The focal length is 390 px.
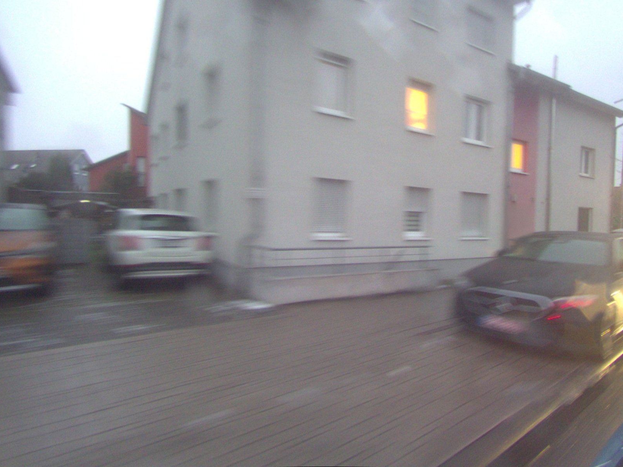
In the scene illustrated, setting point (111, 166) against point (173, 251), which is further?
point (111, 166)

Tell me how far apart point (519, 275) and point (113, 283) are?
6.88m

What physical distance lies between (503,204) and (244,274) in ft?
28.4

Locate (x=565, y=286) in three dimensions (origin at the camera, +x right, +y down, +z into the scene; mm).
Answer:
(2919, 590, 4329)

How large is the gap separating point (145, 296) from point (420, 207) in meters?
6.98

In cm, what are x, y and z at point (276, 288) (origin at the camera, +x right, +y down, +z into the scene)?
(-59, 91, 676)

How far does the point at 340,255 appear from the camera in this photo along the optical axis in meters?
7.58

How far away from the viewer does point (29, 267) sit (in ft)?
20.8

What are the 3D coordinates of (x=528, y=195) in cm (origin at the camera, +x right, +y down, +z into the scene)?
(774, -128, 1347)

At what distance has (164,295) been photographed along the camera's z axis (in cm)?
731

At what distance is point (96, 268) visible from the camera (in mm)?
10005

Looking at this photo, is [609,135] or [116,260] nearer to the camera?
[116,260]

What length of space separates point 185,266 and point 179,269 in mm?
166

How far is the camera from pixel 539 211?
15.3 metres

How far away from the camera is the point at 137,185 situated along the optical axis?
29.7m

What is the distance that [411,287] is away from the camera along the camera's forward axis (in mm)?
8313

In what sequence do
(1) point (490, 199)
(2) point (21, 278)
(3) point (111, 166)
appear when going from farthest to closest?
1. (3) point (111, 166)
2. (1) point (490, 199)
3. (2) point (21, 278)

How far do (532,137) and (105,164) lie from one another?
32276mm

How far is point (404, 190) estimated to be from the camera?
9787 millimetres

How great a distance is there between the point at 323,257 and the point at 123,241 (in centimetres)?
403

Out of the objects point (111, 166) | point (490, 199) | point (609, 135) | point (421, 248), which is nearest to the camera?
point (421, 248)

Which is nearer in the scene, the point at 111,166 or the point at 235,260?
the point at 235,260

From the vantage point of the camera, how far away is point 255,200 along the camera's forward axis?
7823 mm
